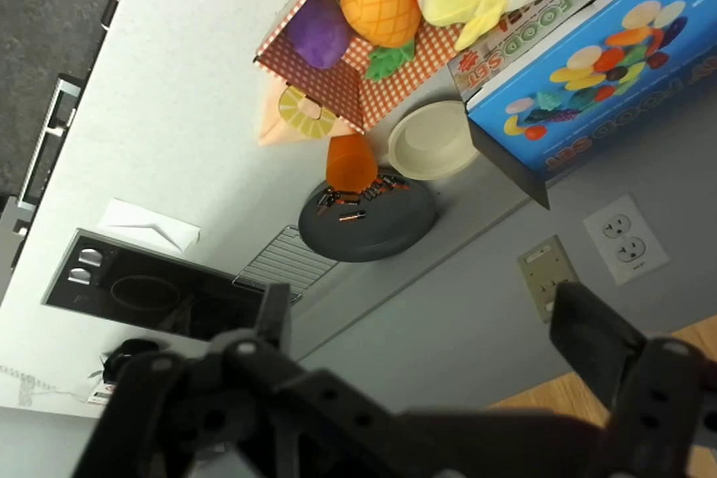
End to end, the white outlet at (627, 243) spans about 0.108 m.
Of the dark round pan at (372, 238) and the white outlet at (627, 243), the one nearer the lens is the white outlet.
